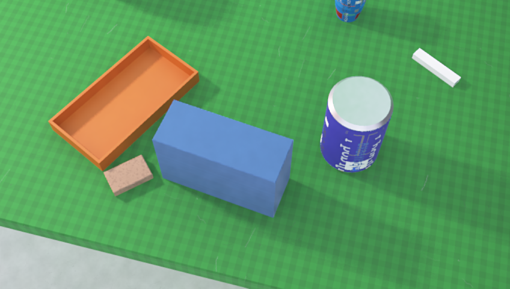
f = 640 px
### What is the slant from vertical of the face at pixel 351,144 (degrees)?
0

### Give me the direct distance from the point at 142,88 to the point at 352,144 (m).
0.299

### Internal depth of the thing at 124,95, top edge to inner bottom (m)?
0.018

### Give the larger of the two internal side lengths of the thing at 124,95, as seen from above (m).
0.172

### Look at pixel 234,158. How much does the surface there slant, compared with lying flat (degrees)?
0

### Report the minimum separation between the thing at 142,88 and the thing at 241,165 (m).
0.046

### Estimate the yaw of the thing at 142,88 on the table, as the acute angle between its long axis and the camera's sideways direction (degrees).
50

